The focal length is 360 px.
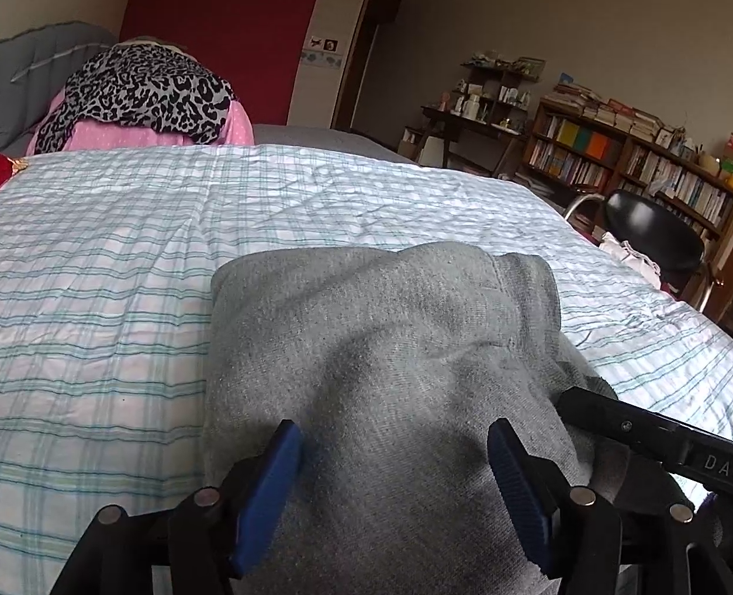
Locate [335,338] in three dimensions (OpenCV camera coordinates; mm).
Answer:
(-12, 16, 143)

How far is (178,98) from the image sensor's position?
794mm

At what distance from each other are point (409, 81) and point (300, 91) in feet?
4.920

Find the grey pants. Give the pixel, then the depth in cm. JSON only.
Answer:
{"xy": [388, 368], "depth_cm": 13.0}

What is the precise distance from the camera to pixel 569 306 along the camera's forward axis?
1.302 ft

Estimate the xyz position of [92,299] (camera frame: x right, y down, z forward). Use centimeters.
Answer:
(-22.0, -0.5, 22.6)

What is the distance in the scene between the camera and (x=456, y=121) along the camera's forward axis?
9.501 ft

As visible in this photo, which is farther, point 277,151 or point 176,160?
point 277,151

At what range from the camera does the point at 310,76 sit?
3237 mm

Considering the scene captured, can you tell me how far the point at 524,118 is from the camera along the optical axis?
2.600m

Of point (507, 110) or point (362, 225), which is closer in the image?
point (362, 225)

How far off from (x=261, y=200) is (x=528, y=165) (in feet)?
8.170

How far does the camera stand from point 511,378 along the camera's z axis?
141 mm

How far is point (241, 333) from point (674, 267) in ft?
4.579

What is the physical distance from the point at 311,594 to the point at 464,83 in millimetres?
3768

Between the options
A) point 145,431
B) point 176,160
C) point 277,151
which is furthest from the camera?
point 277,151

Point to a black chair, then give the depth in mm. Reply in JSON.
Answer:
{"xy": [651, 233], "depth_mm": 975}

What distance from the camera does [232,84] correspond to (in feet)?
8.953

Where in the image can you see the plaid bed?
(78,309)

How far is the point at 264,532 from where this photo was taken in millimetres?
72
